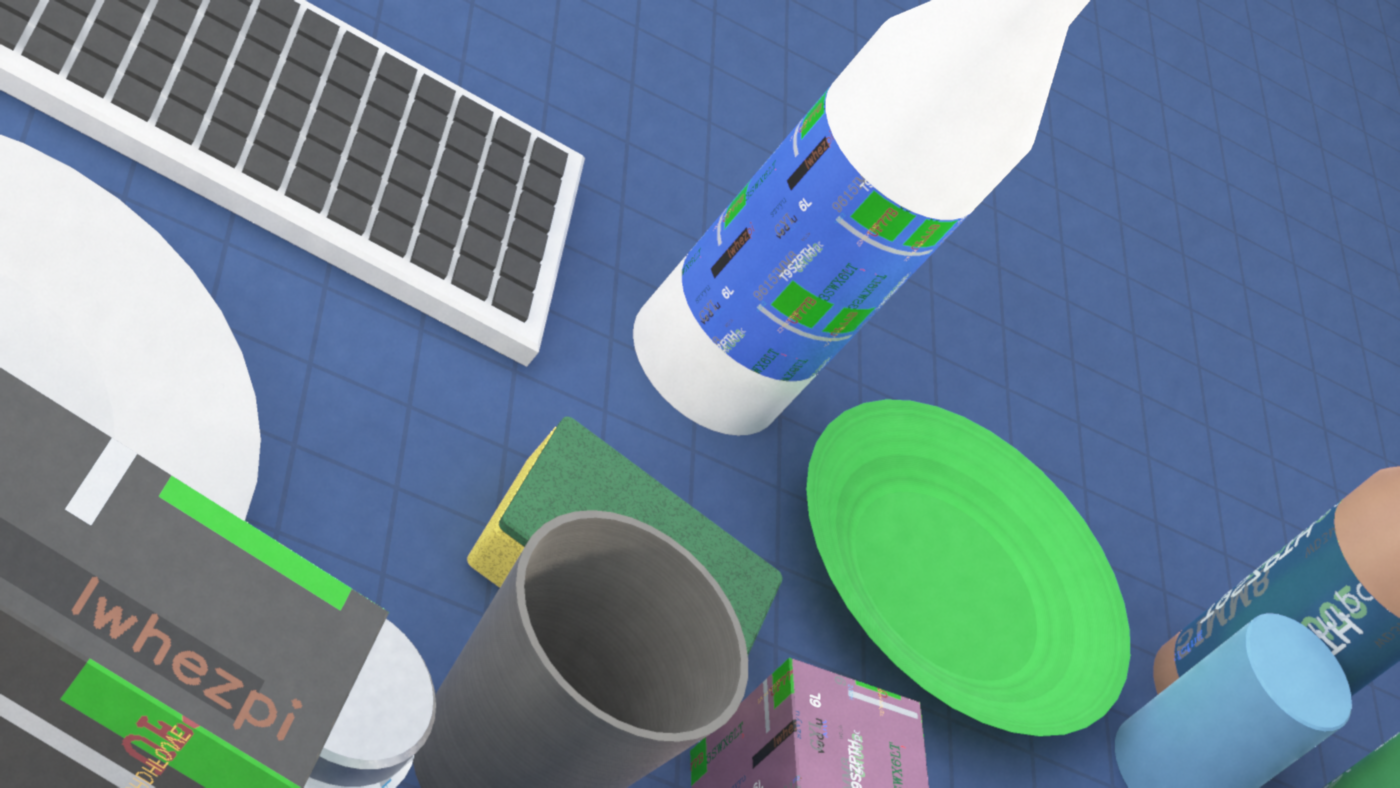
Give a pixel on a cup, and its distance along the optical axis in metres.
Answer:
(606, 645), 0.918 metres

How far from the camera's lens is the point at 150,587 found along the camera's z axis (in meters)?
0.612

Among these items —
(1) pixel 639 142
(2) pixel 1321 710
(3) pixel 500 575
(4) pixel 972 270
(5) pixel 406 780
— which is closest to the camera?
(5) pixel 406 780

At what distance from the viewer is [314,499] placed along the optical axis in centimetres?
95.5

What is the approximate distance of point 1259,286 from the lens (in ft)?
4.687

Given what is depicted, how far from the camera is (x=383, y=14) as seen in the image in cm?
115.0

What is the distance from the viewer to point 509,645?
0.840 metres

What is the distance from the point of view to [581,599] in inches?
35.79

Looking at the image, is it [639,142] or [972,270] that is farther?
[972,270]

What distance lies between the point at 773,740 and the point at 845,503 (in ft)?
0.652

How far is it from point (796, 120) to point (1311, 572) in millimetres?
352

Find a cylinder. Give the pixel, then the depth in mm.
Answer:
(1238, 712), 1063 mm

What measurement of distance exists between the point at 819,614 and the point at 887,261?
0.499 ft

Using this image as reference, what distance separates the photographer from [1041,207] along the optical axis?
1.354 m

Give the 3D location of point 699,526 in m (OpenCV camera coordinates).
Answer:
(0.000, 0.052, 1.012)

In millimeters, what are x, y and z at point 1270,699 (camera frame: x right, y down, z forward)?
(234, 125, 1052)

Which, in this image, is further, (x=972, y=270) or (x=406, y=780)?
(x=972, y=270)

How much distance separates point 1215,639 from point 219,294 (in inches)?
18.17

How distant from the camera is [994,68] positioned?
3.191 ft
